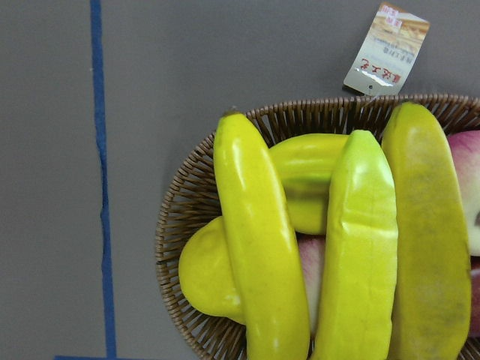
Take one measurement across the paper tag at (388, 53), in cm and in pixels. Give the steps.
True size ~ 4.2 cm
Edge pixels: (364, 42), (412, 65)
Apparent size = sqrt((412 - 364)**2 + (65 - 42)**2) = 53 px
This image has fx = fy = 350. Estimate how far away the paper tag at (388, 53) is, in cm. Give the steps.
Depth = focal length * true size / apparent size = 350 * 4.2 / 53 = 27.7 cm
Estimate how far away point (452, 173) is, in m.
0.188
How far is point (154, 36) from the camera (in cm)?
29.5
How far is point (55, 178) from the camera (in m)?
0.316
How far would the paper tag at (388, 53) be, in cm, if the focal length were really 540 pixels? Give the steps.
Depth = focal length * true size / apparent size = 540 * 4.2 / 53 = 42.8 cm
